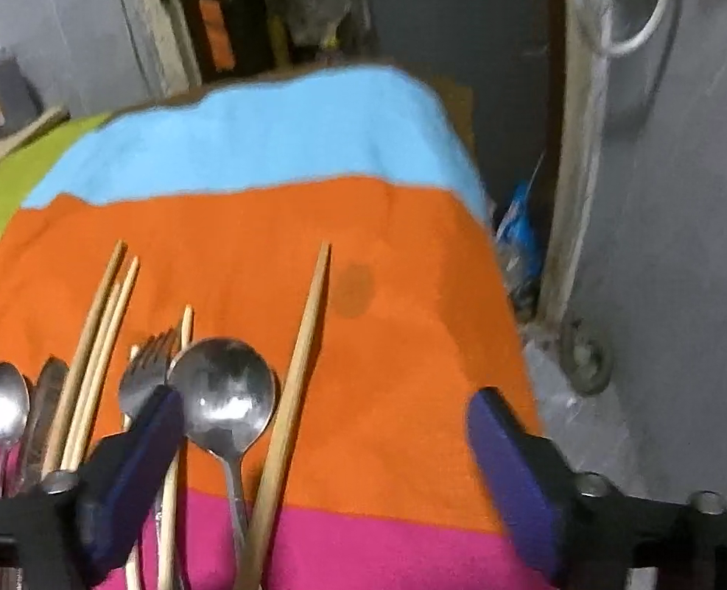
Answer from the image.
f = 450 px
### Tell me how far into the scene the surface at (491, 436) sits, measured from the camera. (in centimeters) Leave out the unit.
10.0

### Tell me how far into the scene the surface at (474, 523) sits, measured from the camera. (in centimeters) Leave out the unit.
12.9

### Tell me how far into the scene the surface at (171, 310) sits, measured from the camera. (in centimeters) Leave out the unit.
21.5

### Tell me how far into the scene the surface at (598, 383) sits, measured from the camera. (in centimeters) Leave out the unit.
95.4

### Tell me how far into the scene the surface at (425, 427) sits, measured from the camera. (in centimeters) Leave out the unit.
15.4

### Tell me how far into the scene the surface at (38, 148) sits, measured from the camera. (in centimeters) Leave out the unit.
42.6

